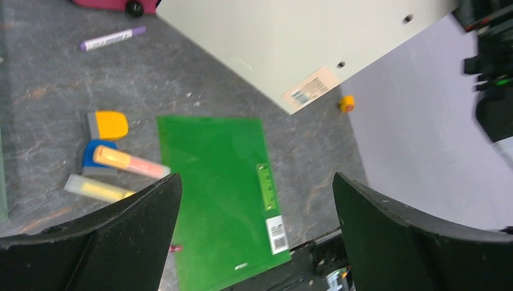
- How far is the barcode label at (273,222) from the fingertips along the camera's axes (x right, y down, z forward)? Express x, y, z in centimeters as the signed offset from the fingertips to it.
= (2.8, 14.3, 40.4)
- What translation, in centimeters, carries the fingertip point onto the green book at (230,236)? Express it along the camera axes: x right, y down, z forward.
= (-5.4, 15.0, 33.8)
